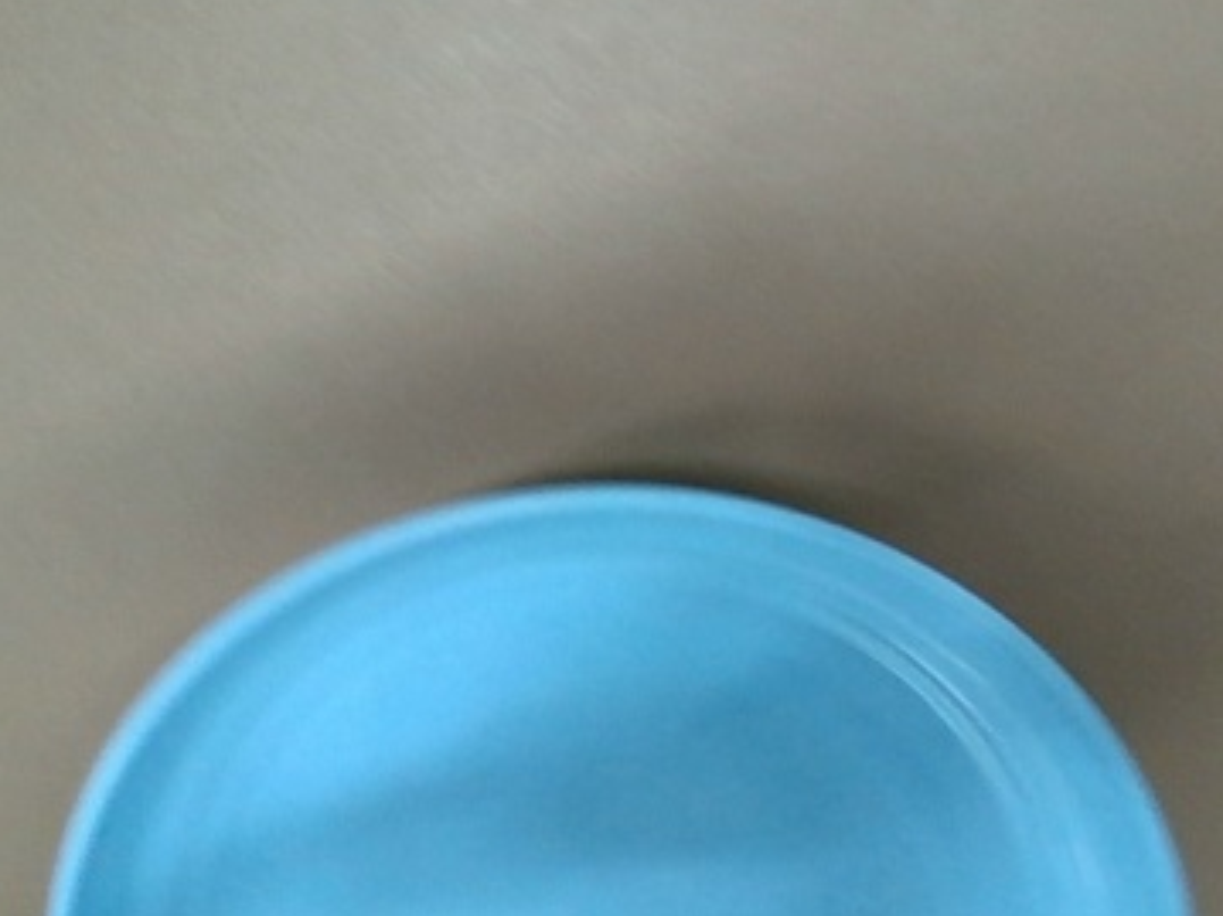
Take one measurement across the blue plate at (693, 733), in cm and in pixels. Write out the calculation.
True size ≈ 18.3 cm
Edges: (62, 854), (1169, 850)
Apparent size = √((1169 − 62)² + (854 − 850)²) = 1107 px
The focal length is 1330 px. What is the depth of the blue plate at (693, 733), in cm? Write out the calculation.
Depth = focal length × true size / apparent size = 1330 × 18.3 / 1107 = 22.0 cm
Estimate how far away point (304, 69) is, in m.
0.21
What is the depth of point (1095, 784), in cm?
21.9
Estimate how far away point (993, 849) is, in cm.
23.3
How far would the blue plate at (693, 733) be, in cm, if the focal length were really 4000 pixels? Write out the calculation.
Depth = focal length × true size / apparent size = 4000 × 18.3 / 1107 = 66.1 cm
